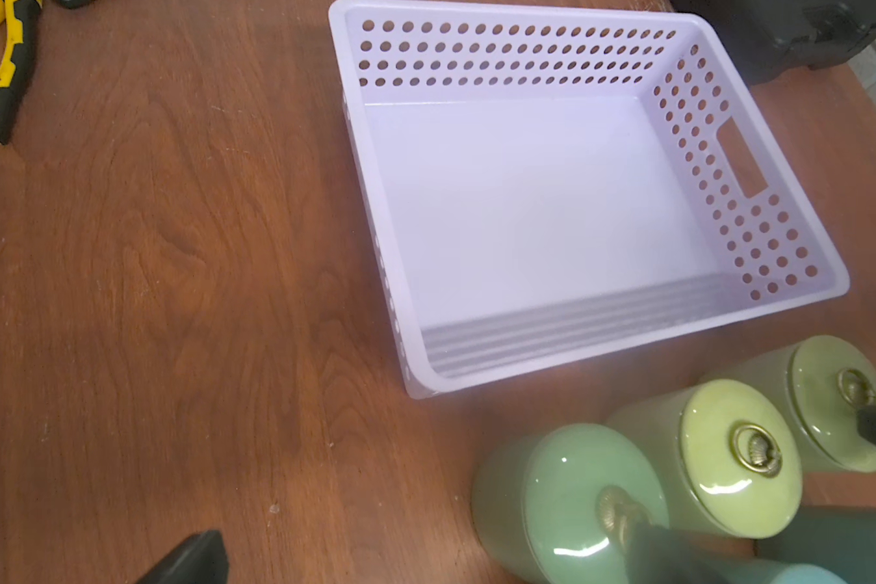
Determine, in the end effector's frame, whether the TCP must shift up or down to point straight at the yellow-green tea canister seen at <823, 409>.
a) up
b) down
b) down
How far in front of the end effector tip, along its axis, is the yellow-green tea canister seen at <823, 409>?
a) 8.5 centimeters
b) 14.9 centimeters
b) 14.9 centimeters
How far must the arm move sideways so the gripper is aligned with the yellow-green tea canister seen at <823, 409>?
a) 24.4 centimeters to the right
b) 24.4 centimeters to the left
a) 24.4 centimeters to the right
